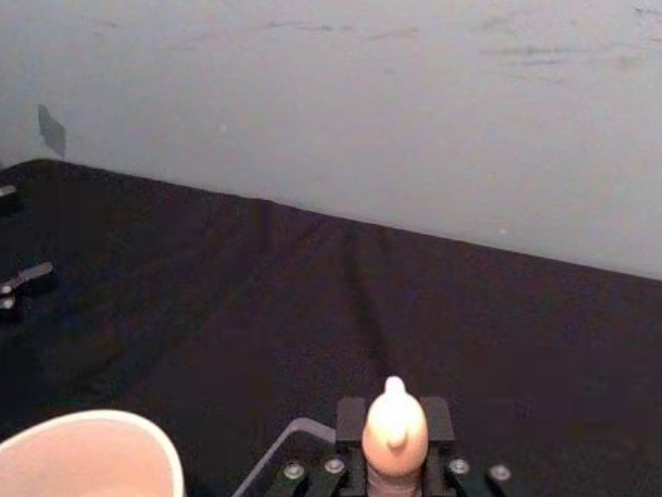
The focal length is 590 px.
<question>Relative to the camera, is the surface at column 234, row 208 farther off than the surface at column 494, row 406? True or false?</question>
<answer>true</answer>
<question>Quick one: the surface at column 261, row 94 nearer the lens than the surface at column 531, row 467? True or false?</question>
<answer>false</answer>
<question>Looking at this photo, would you say the surface at column 289, row 379 is nearer to the camera than the surface at column 72, row 185? True or false?</question>
<answer>true</answer>
